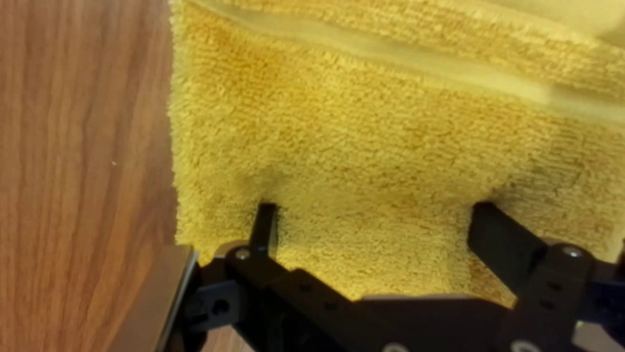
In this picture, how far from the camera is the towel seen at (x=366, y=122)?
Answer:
~5.7 inches
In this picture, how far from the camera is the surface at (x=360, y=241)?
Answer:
~6.6 inches
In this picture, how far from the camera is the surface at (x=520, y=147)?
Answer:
~5.8 inches
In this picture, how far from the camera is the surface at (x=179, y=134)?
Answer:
~6.1 inches
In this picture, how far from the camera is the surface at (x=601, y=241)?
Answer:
~6.3 inches
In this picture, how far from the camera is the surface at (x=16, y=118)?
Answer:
~6.4 inches
